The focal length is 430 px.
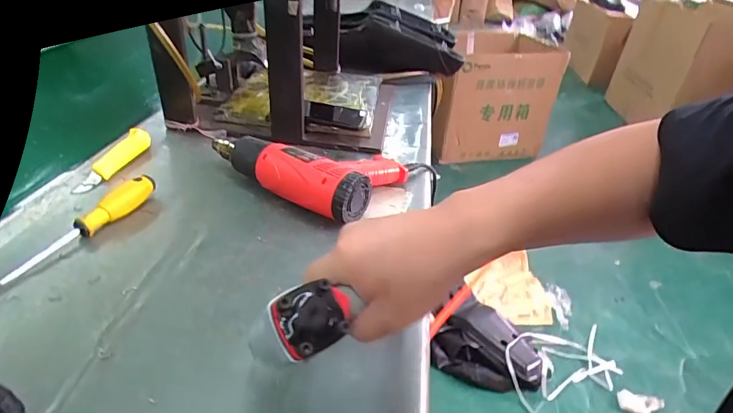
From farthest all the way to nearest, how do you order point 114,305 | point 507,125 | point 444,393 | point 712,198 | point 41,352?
1. point 507,125
2. point 444,393
3. point 114,305
4. point 41,352
5. point 712,198

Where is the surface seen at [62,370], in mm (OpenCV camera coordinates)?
(-269, 145, 381)

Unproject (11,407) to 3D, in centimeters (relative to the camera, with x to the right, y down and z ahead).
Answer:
(-27.1, 15.3, 32.9)

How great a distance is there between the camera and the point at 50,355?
0.39 m

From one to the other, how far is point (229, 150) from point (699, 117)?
56.9 cm

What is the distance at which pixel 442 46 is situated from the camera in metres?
1.23

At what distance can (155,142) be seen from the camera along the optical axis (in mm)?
747

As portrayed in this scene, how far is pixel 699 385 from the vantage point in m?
1.28

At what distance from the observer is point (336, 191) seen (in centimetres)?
54.1

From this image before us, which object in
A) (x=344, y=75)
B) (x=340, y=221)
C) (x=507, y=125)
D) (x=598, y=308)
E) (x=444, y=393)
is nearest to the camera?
(x=340, y=221)

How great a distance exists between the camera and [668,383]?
1289 millimetres

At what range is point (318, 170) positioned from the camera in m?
0.56

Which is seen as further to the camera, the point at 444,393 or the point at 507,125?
the point at 507,125

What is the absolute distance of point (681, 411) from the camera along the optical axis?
120.6 cm

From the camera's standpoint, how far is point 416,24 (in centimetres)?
116.3

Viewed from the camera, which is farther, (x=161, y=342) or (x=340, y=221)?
(x=340, y=221)

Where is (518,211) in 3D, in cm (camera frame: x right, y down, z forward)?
(11.0, 0.4, 31.3)

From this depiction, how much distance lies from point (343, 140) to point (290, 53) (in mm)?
178

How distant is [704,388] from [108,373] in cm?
156.8

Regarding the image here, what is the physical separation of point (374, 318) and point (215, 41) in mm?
864

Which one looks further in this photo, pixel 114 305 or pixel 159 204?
pixel 159 204

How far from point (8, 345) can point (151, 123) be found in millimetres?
504

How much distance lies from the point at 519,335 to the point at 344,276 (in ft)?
3.79
